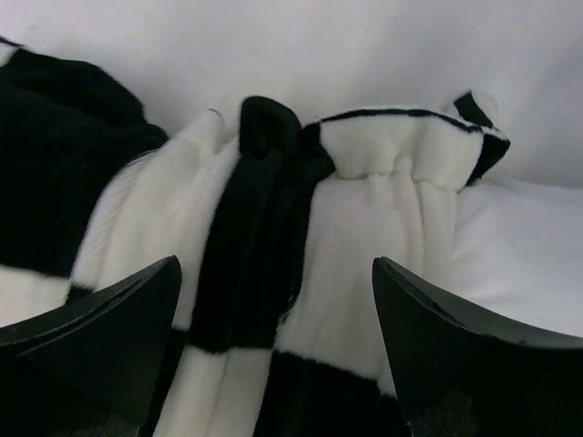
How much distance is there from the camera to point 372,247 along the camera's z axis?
0.174m

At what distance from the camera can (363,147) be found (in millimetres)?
205

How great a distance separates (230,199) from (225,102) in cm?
18.3

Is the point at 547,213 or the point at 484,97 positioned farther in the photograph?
the point at 484,97

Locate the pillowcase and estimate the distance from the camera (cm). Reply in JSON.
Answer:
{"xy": [383, 156], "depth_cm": 20.6}

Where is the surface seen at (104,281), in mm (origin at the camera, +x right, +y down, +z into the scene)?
(-89, 28, 171)

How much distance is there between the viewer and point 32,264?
0.615 feet

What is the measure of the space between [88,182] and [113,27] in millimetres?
207

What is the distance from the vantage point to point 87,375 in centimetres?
8.2

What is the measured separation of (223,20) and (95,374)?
0.330 meters

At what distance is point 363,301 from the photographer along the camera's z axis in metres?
0.165

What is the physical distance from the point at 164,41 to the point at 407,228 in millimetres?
288

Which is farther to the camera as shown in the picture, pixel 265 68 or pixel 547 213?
pixel 265 68

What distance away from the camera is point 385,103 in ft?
1.088

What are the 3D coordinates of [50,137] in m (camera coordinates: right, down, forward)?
(-0.151, -0.055, 0.225)

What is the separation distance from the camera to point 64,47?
33.2 centimetres

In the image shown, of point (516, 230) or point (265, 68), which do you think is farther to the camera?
point (265, 68)

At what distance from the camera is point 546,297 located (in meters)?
0.157
